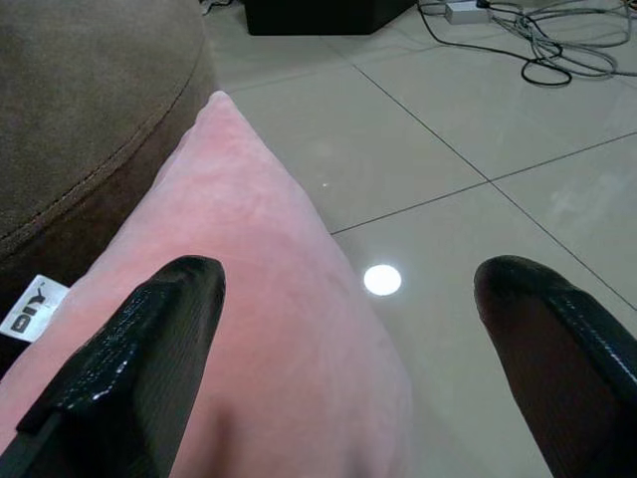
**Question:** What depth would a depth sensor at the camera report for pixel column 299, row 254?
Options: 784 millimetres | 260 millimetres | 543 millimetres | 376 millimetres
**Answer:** 260 millimetres

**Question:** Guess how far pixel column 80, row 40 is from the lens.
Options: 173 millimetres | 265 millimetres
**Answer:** 265 millimetres

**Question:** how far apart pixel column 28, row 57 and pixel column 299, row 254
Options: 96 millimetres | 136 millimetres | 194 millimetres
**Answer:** 194 millimetres

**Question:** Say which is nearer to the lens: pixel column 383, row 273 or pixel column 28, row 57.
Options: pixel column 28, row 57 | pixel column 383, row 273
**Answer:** pixel column 28, row 57

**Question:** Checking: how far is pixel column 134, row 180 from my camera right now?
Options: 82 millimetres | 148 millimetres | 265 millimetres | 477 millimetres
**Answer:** 265 millimetres

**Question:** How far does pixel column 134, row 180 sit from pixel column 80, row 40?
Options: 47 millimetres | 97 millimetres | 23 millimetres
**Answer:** 97 millimetres

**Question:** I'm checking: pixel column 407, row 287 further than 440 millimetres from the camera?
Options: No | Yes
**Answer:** Yes

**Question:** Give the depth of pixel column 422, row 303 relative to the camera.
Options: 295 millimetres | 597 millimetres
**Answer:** 597 millimetres

